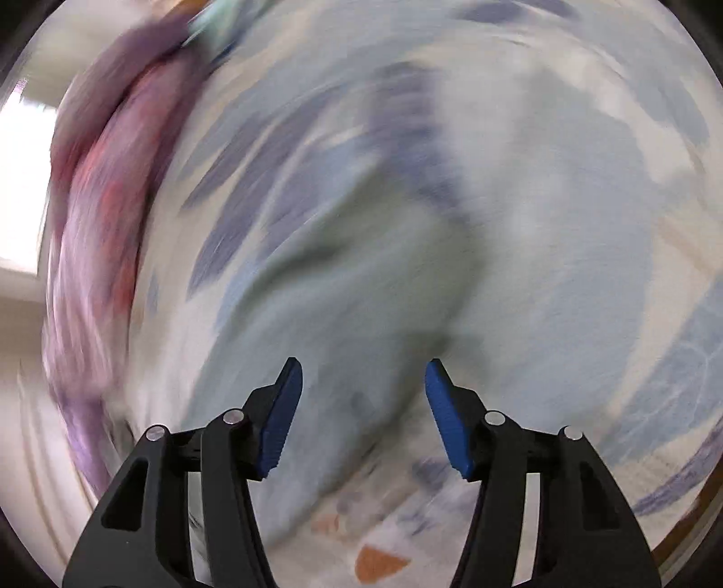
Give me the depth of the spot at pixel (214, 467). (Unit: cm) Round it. 5
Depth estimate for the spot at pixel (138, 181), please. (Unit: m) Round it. 0.36
